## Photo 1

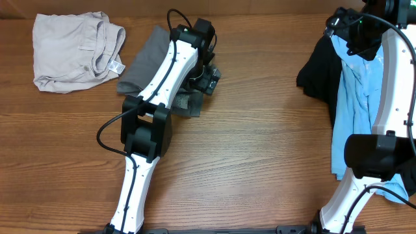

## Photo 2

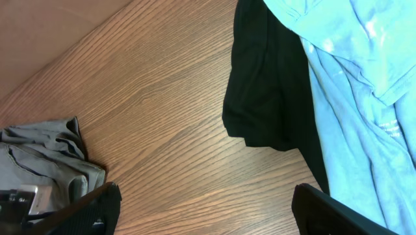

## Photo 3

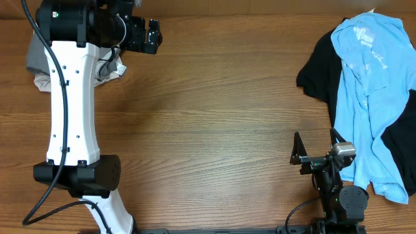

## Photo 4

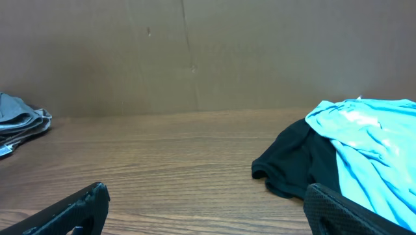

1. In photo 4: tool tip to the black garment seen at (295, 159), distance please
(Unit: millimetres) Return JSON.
{"value_mm": 317}
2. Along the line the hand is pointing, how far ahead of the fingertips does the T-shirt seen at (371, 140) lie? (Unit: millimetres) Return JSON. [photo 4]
{"value_mm": 253}
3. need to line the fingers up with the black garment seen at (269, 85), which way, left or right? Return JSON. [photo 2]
{"value": "right"}
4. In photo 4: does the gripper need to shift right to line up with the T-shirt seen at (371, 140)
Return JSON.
{"value": true}
